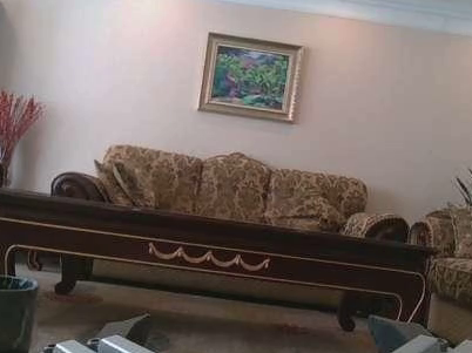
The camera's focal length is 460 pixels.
Prompt: Could a parallel gripper set to 1.4 metres close around the framed painting at (x=250, y=75)?
Response: Yes.

Prompt: distance from camera to the framed painting at (x=250, y=75)? Tell me briefly.
Response: It's 3.78 metres away.

